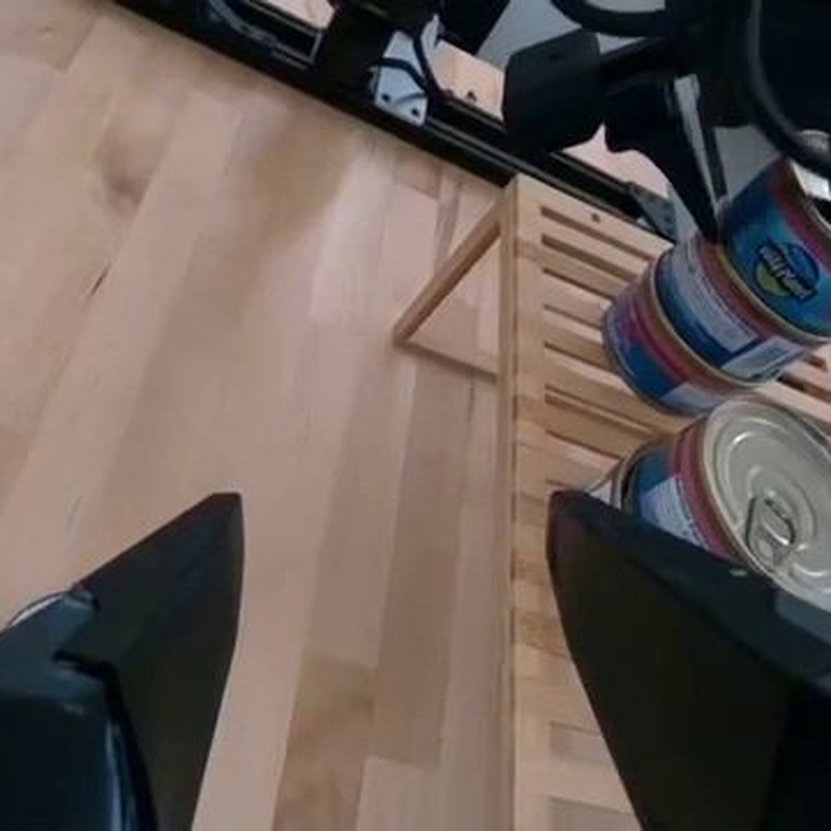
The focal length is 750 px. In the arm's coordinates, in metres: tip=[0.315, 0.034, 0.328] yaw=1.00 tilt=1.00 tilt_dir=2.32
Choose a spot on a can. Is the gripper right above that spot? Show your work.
Can: at (742, 485)
Where the gripper would land: (96, 807)
Error right in the picture ~ 0.197 m
Error up in the picture ~ 0.095 m
Picture right, in the arm's axes = (cos(yaw), sin(yaw)) = (cos(1.00), sin(1.00)) = (0.540, 0.841)
Picture up, in the arm's axes = (-sin(yaw), cos(yaw)) = (-0.841, 0.540)
Move = error right * picture right + error up * picture up = 0.197 * (0.540, 0.841) + 0.095 * (-0.841, 0.540) = (0.026, 0.217) m
Goal = tip + move = (0.315, 0.034) + (0.026, 0.217) = (0.341, 0.251) m
Distance to move = sqrt(0.026**2 + 0.217**2) = 0.219 m
Lined up (within 0.02 m)? 0.219 >= 0.02, so no
